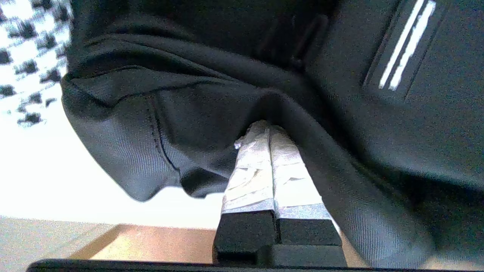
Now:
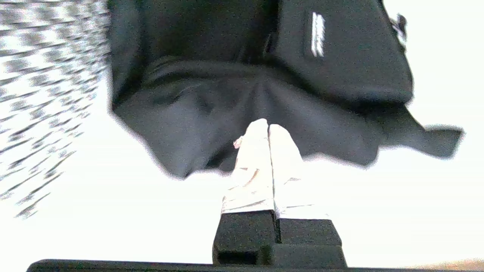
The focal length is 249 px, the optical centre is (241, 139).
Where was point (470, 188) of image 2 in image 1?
out of view
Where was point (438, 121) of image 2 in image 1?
out of view
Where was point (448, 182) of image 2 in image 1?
out of view
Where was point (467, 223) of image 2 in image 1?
out of view
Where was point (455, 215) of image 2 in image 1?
out of view
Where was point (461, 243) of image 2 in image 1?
out of view
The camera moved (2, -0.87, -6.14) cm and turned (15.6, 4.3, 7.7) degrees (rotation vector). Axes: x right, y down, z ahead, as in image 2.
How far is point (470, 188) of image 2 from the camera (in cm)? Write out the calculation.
In image 1: out of view, so can't triangulate
Depth ~ 28.3 cm
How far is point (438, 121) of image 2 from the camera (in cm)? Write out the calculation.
In image 1: out of view, so can't triangulate
Depth ~ 30.8 cm
